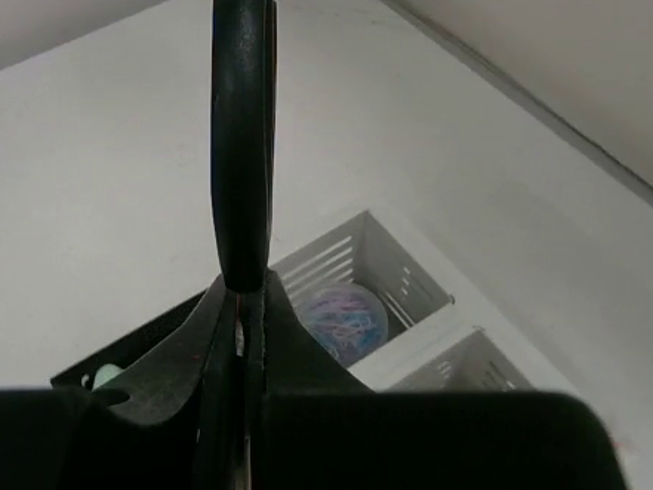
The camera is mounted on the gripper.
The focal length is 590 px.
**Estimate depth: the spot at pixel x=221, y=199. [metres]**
0.106

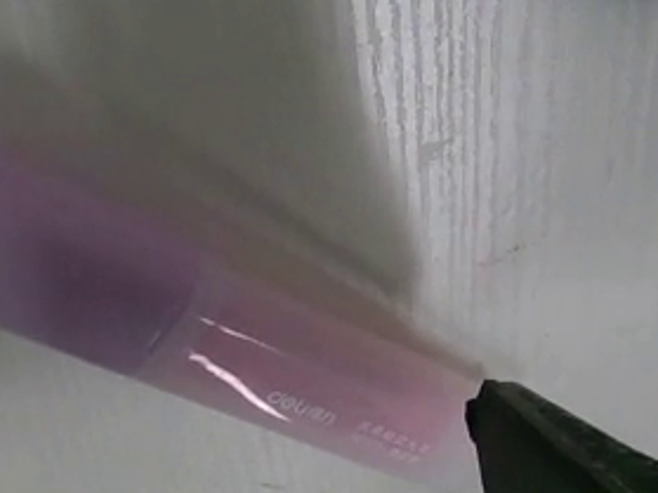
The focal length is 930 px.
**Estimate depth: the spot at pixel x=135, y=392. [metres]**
0.158

